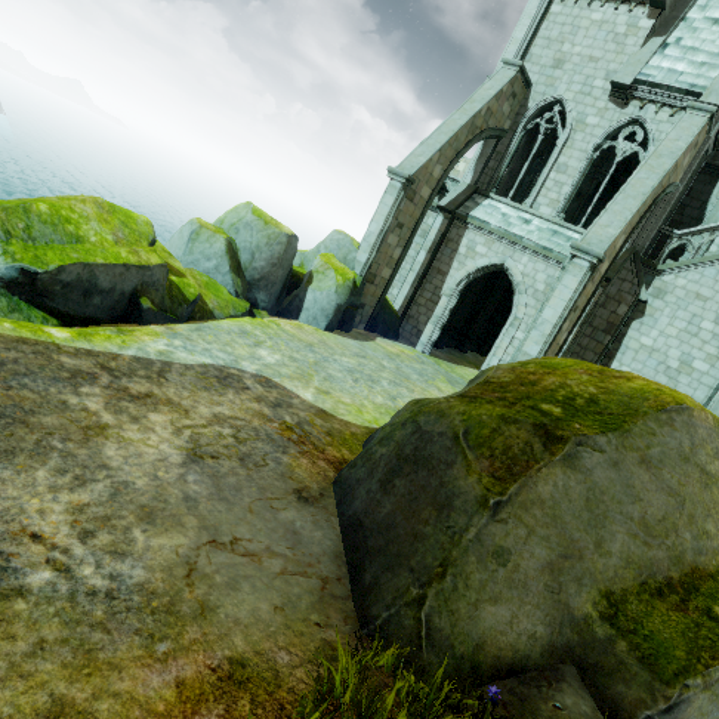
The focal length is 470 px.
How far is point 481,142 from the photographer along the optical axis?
65.1 ft

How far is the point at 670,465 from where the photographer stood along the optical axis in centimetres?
589

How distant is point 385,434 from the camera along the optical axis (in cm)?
684

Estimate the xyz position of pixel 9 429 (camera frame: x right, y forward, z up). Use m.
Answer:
(-3.53, 5.02, -0.71)

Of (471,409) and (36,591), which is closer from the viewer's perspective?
(36,591)

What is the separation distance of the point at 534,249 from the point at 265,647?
17.0 metres

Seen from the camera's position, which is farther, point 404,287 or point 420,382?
point 404,287

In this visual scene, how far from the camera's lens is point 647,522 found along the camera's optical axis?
555 cm

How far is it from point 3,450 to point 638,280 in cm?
1820

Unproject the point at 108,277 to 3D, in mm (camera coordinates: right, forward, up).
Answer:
(-4534, 8904, 1492)

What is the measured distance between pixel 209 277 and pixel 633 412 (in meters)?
10.7

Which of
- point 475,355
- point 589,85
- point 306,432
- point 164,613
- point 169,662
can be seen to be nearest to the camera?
point 169,662

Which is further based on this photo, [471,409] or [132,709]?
[471,409]

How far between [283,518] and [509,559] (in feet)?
8.46

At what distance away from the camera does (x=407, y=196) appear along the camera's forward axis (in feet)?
55.1

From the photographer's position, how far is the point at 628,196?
13663 mm

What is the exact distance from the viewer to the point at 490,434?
5.82 metres

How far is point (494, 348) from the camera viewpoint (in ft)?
60.9

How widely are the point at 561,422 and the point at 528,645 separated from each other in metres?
2.57

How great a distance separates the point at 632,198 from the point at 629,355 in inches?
243

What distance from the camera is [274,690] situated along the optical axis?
11.6ft

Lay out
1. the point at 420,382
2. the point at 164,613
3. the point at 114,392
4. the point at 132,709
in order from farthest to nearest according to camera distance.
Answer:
the point at 420,382
the point at 114,392
the point at 164,613
the point at 132,709

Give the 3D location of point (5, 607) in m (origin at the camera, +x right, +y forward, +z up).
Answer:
(-2.38, 3.34, -1.68)
